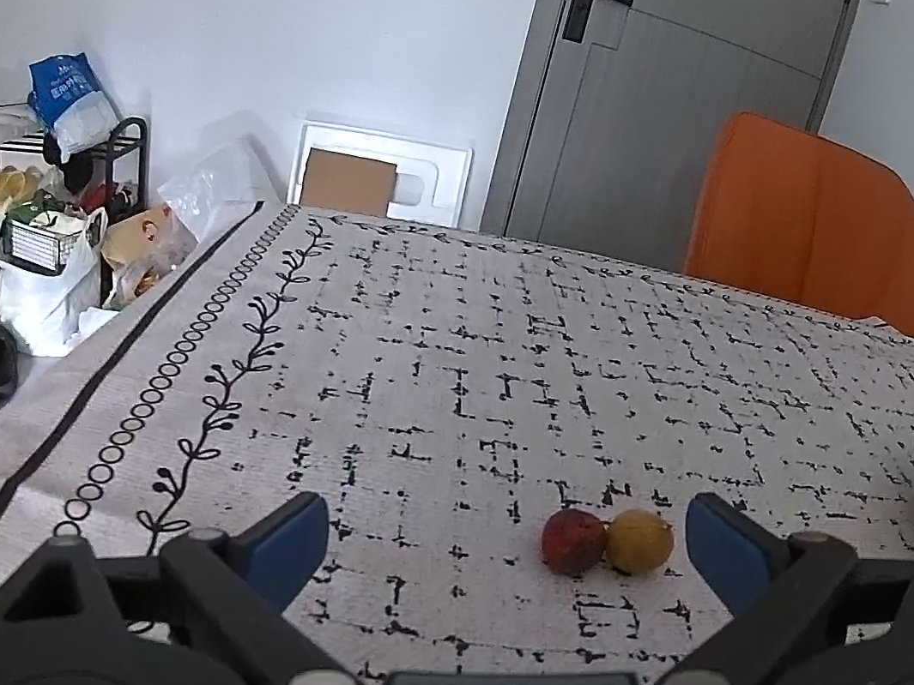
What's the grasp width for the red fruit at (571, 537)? About 2.4 cm, judging by the image.
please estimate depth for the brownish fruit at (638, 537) The camera is 23.1 cm from the brownish fruit at (638, 537).
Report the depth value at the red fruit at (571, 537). 22.8 cm or so.
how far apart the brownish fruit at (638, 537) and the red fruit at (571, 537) Around 2.6 cm, point to point.
